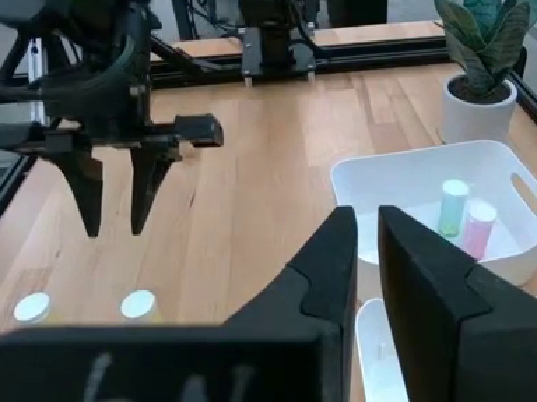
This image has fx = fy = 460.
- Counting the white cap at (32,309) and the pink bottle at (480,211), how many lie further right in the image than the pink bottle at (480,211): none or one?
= none
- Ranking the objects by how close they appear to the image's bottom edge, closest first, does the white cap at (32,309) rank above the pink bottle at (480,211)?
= yes
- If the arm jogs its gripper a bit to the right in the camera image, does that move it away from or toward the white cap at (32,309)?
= away from
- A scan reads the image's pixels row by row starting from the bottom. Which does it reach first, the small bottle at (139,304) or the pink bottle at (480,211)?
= the small bottle
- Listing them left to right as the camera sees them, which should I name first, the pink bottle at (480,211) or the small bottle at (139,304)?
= the small bottle
